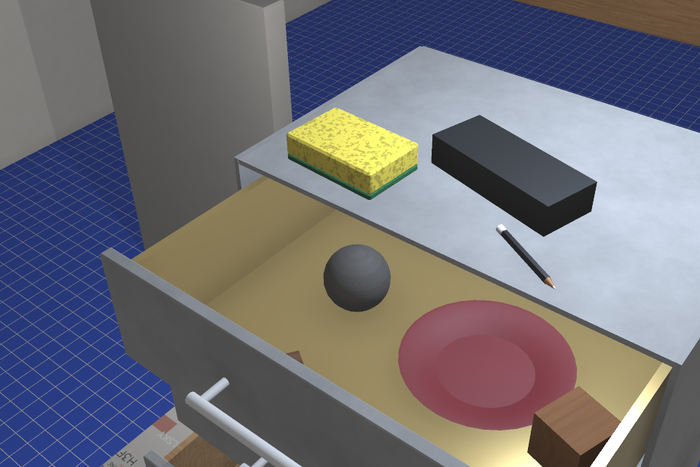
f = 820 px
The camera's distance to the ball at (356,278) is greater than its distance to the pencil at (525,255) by 4.2 in.
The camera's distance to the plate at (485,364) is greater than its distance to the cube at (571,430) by 4.7 in.
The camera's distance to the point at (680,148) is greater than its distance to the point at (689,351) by 8.5 in.
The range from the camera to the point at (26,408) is 91.9 in.
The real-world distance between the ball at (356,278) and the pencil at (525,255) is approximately 6.9 in.
